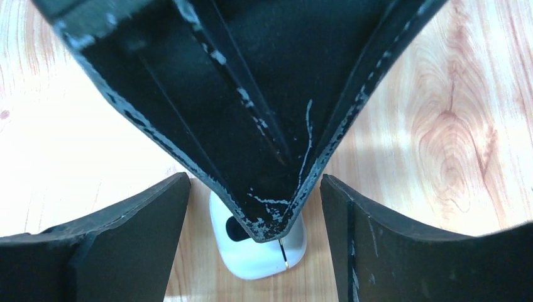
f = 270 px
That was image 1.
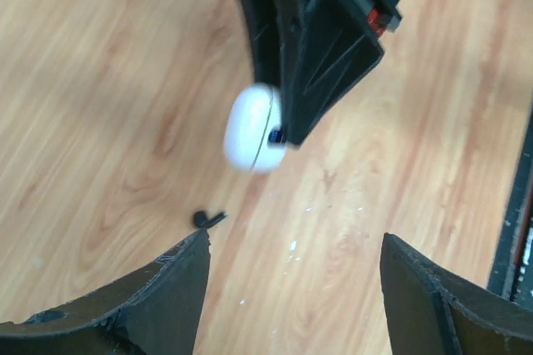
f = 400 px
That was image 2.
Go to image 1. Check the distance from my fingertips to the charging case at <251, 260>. 4.1 cm.
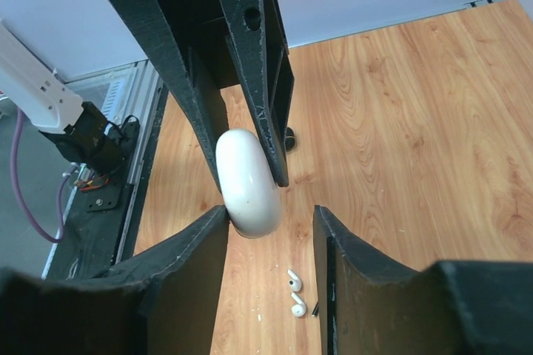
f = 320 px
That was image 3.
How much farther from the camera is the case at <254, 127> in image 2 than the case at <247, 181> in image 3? 9.8 cm.
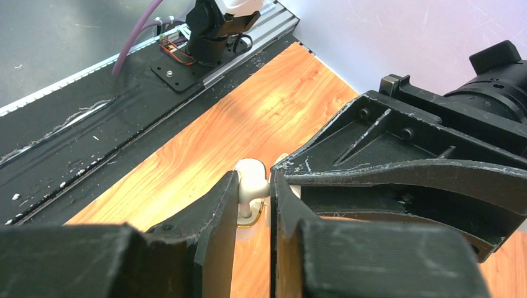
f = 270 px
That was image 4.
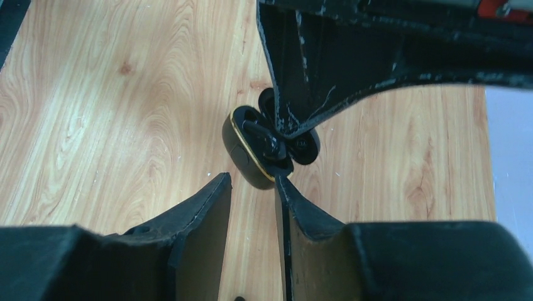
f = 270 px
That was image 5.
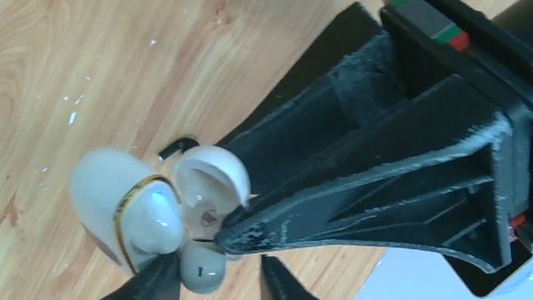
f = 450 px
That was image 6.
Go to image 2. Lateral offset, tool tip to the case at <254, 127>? Left: 2.5 cm.
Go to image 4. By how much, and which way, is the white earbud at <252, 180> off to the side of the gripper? Right: 0.1 cm.
